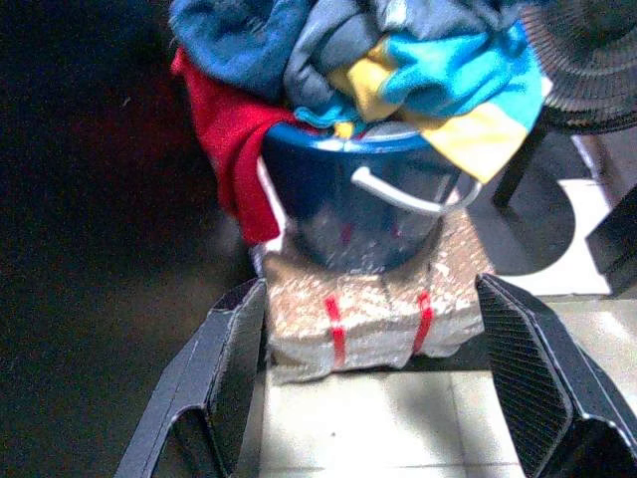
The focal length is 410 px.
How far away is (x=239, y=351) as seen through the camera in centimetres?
8.8

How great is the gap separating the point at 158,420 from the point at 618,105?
0.679m

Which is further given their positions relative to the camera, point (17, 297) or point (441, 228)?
point (441, 228)

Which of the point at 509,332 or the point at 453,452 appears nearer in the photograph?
the point at 509,332

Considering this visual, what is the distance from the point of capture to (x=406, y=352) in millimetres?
634

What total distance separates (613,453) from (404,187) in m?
0.312

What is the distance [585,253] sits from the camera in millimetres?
839

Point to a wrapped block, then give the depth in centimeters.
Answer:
(373, 314), 55.4 centimeters

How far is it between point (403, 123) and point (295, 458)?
0.613m

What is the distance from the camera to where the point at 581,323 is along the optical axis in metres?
0.810

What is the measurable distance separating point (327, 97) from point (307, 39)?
52mm

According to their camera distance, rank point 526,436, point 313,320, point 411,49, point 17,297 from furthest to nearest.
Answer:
point 313,320 > point 411,49 > point 17,297 > point 526,436

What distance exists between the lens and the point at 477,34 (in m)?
0.291

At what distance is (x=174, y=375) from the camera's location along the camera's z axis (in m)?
0.076

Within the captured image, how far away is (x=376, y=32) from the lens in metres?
0.287

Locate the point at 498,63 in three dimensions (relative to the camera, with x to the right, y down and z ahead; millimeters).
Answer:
(132, -133, 305)

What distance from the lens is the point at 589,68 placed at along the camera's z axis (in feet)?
1.776

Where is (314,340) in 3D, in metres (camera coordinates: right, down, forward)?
(-0.013, 0.137, 0.551)
